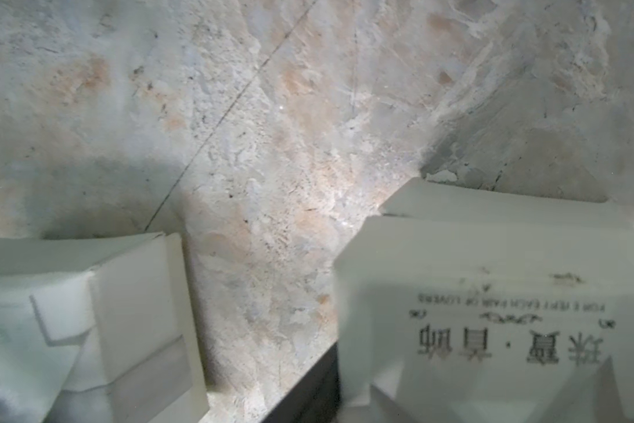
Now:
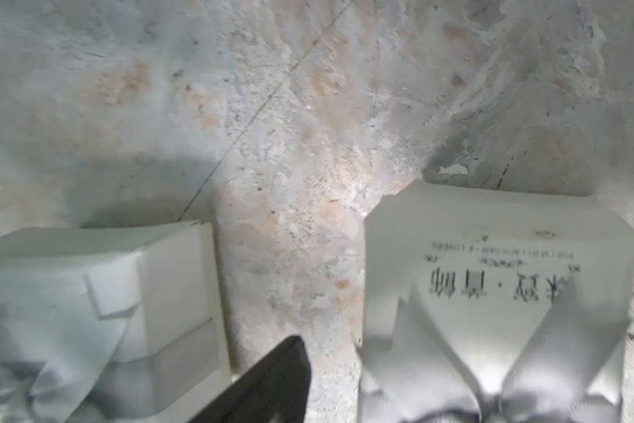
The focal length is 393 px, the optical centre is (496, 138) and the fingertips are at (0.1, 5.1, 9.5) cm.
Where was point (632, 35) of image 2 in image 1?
out of view
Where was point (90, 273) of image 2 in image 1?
[37, 296]
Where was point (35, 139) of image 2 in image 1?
out of view
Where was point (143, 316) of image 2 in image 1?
[97, 341]
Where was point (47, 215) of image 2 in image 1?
[6, 223]
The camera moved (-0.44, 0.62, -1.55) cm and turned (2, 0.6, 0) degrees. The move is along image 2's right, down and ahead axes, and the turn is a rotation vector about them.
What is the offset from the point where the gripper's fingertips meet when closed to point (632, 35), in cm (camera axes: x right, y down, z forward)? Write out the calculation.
Match in image 1: out of view, so can't triangulate
Depth: about 15.0 cm
Right of the camera: about 5.2 cm
Down from the camera: about -3.7 cm
Offset = (right, down, depth) - fingertips = (5.2, -3.7, 15.0) - (0.1, 5.1, 9.5) = (5.1, -8.8, 5.5) cm
Is that point where the fingertips would close? no
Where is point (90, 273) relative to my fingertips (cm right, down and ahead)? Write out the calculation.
Match in image 1: (37, 296)
Lens distortion: small
With the camera's turn undone = (37, 296) rotated by (-2, -0.6, 0) degrees = (20, 314)
Shift in x = 20 - 90 = -70 px
Pixels from centre = 20 - 496 = -476 px
Depth = (focal length * move right - pixels from centre * move ahead) / shift = (393 * (-0.44) - (-476) * (-1.55)) / (-70) = (-172.92 - 737.8) / (-70) = -910.72 / (-70) = 13.0 cm
Right of the camera: about -13.5 cm
Down from the camera: about 4.2 cm
Offset = (right, down, depth) - fingertips = (-13.5, 4.2, 13.0) - (0.1, 5.1, 9.5) = (-13.6, -0.9, 3.5) cm
Is that point where the fingertips would close? no
